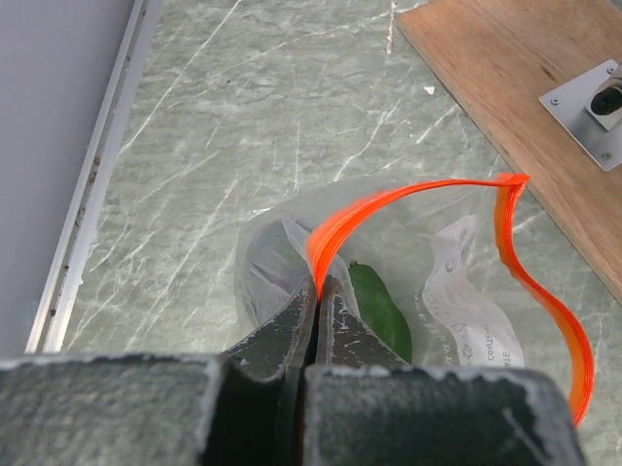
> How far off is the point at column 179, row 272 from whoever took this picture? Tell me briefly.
The point at column 179, row 272 sits about 39.7 cm away.
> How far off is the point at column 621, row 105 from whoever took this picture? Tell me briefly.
The point at column 621, row 105 sits about 35.5 cm away.
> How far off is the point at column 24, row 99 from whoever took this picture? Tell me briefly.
The point at column 24, row 99 sits about 41.1 cm away.
